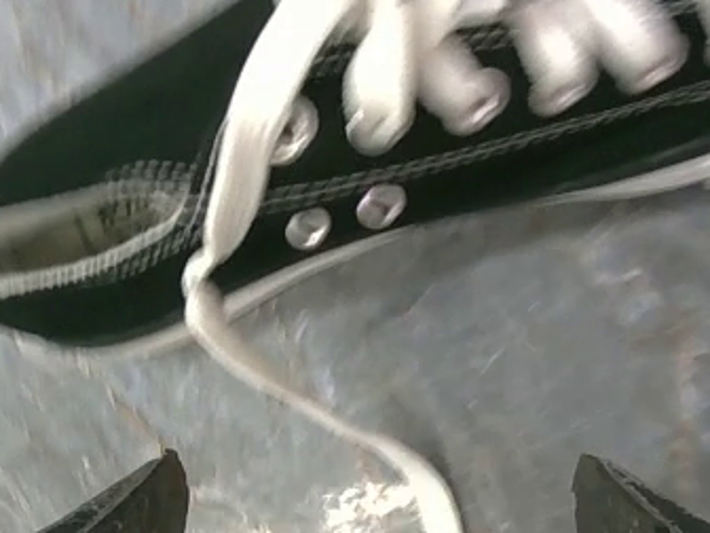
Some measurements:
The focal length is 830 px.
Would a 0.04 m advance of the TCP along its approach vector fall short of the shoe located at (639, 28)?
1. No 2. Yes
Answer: 2
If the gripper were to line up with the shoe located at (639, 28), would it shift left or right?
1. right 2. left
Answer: 1
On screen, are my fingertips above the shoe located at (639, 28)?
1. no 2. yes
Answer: 1
